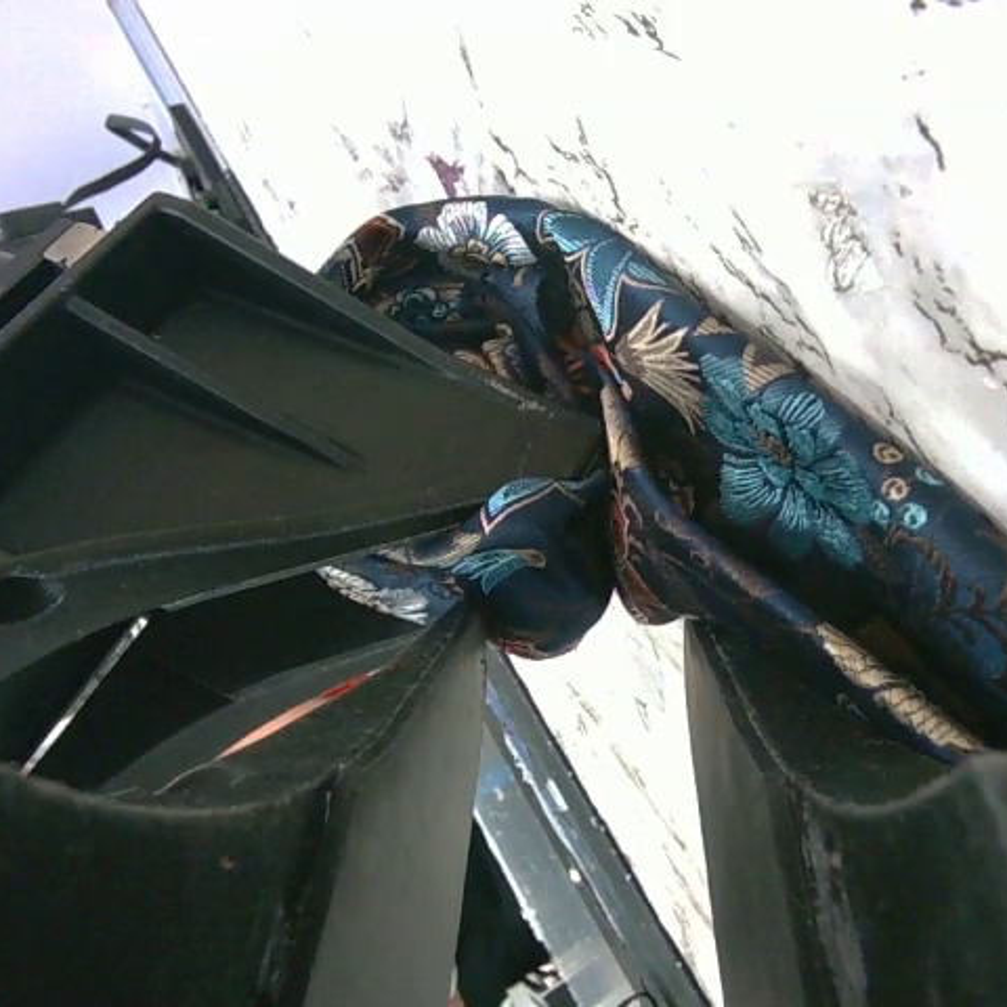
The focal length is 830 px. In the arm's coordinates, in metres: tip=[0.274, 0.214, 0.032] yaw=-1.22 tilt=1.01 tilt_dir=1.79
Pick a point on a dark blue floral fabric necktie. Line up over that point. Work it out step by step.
Dark blue floral fabric necktie: at (752, 508)
Where the gripper would land: (675, 572)
Offset right in the image ≈ 0.027 m
Offset up in the image ≈ 0.041 m
Image right, in the arm's axes = (cos(yaw), sin(yaw)) = (cos(-1.22), sin(-1.22)) = (0.344, -0.939)
Image up, in the arm's axes = (-sin(yaw), cos(yaw)) = (0.939, 0.344)
Move = offset right × image right + offset up × image up = 0.027 × (0.344, -0.939) + 0.041 × (0.939, 0.344) = (0.048, -0.011) m
Goal = tip + move = (0.274, 0.214) + (0.048, -0.011) = (0.322, 0.203) m
Length of the move = √(0.048² + (-0.011)²) = 0.049 m
Lined up already (within 0.02 m)? 0.049 ≥ 0.02, so no
